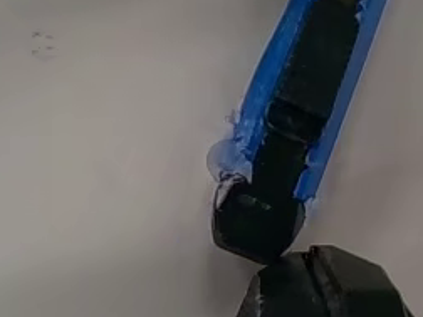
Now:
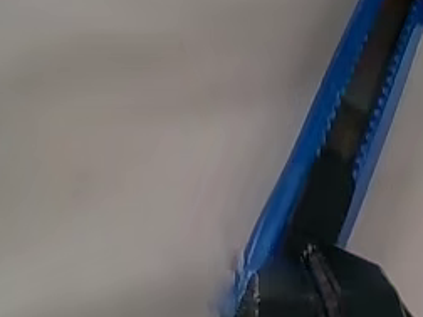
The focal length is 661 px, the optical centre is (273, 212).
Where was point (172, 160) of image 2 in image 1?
[140, 21]
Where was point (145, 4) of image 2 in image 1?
out of view
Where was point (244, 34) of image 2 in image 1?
out of view
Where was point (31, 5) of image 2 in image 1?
out of view
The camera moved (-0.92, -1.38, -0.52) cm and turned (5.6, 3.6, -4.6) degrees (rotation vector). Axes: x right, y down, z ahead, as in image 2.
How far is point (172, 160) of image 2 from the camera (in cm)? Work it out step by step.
In image 1: (140, 21)
Lens distortion: small
Without the rotation = (140, 21) rotated by (-5.6, -3.6, 4.6) degrees = (113, 76)
Disparity in y = 76 - 160 = -84 px
Pixels from centre = 76 - 212 = -136 px
Depth = (focal length × move down - pixels from centre × move ahead) / disparity = (661 × (-1.38) - (-136) × (-0.52)) / (-84) = (-912.18 - 70.72) / (-84) = -982.9 / (-84) = 11.7 cm
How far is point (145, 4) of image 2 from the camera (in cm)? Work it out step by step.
In image 1: out of view, so can't triangulate
Depth by eye ≈ 12.5 cm
